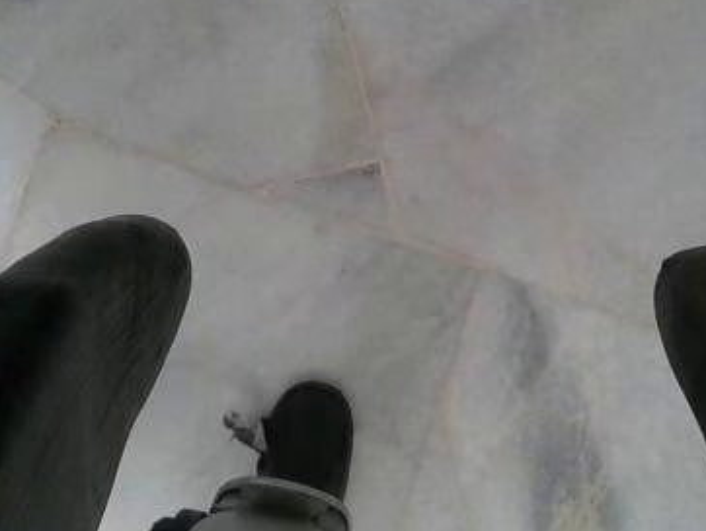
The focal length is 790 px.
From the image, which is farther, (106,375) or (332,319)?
(332,319)

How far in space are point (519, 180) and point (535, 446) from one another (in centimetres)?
21.9

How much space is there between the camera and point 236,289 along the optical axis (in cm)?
65.9

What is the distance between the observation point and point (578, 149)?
2.145 feet

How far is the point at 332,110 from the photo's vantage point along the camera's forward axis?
659mm

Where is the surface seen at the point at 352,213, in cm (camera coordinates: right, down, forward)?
(-0.1, -4.4, 65.7)

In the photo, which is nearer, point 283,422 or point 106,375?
point 106,375

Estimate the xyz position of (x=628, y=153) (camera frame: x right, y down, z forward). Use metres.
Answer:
(0.233, -0.095, 0.653)

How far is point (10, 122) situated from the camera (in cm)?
66.8

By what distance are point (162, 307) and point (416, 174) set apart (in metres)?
0.570

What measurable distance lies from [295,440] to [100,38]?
37.6 cm

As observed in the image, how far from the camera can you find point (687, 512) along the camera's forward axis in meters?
0.645

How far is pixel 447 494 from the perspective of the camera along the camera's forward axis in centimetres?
65.2

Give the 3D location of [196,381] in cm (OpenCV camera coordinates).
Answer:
(-13.0, 9.5, 66.0)

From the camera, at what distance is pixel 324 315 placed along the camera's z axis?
2.154 feet

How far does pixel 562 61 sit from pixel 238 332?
14.05 inches

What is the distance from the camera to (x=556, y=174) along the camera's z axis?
65.4cm

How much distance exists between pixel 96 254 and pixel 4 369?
0.020m

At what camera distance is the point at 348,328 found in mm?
656

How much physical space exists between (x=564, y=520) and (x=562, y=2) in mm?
432
